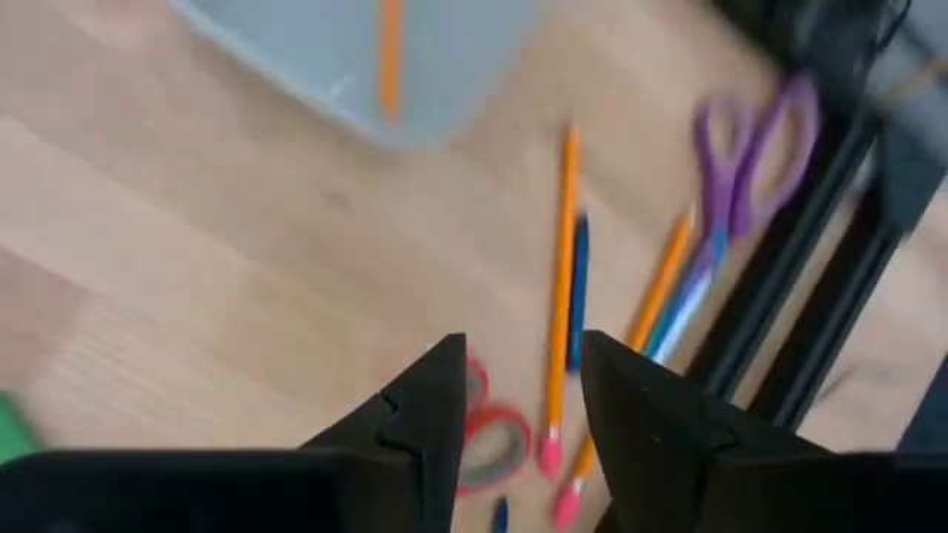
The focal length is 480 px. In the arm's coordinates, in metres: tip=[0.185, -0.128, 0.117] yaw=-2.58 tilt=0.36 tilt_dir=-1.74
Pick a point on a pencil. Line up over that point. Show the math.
Pencil: pixel (551, 446)
Where the gripper would land: (432, 281)
Offset right in the picture ~ 0.065 m
Offset up in the picture ~ -0.093 m
Picture right, in the arm's axes = (cos(yaw), sin(yaw)) = (cos(-2.58), sin(-2.58)) = (-0.846, -0.533)
Picture up, in the arm's axes = (-sin(yaw), cos(yaw)) = (0.533, -0.846)
Move = offset right * picture right + offset up * picture up = 0.065 * (-0.846, -0.533) + (-0.093) * (0.533, -0.846) = (-0.105, 0.044) m
Target = tip + move = (0.185, -0.128) + (-0.105, 0.044) = (0.080, -0.084) m
Distance to move = sqrt((-0.105)**2 + 0.044**2) = 0.114 m
Already lined up (within 0.02 m)? 0.114 >= 0.02, so no
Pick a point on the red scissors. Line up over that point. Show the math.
Red scissors: pixel (489, 415)
Where the gripper would land: (432, 281)
Offset right in the picture ~ 0.029 m
Offset up in the picture ~ -0.070 m
Picture right, in the arm's axes = (cos(yaw), sin(yaw)) = (cos(-2.58), sin(-2.58)) = (-0.846, -0.533)
Picture up, in the arm's axes = (-sin(yaw), cos(yaw)) = (0.533, -0.846)
Move = offset right * picture right + offset up * picture up = 0.029 * (-0.846, -0.533) + (-0.070) * (0.533, -0.846) = (-0.062, 0.044) m
Target = tip + move = (0.185, -0.128) + (-0.062, 0.044) = (0.123, -0.084) m
Distance to move = sqrt((-0.062)**2 + 0.044**2) = 0.076 m
Already lined up (within 0.02 m)? 0.076 >= 0.02, so no
